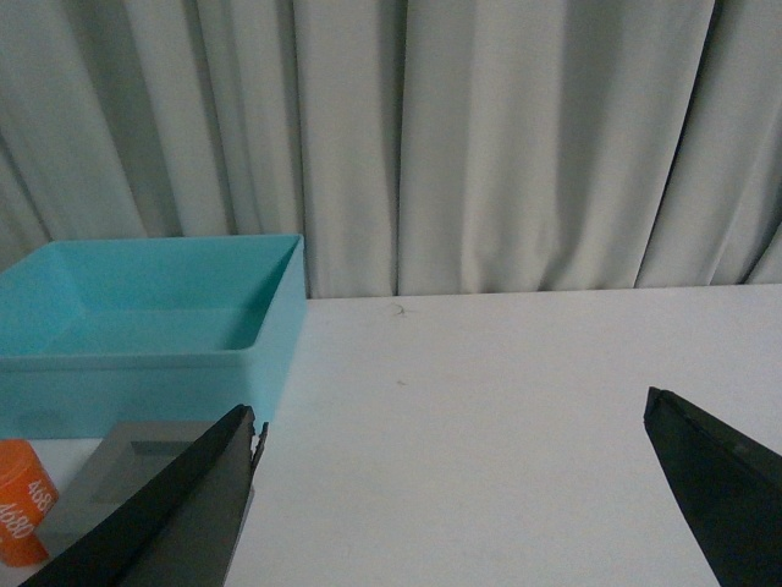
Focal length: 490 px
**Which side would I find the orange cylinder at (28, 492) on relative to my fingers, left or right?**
left

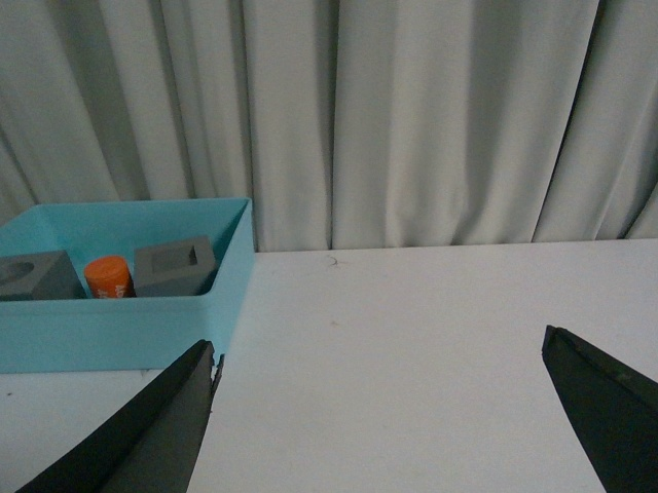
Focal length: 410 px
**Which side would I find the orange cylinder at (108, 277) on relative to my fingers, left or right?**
left

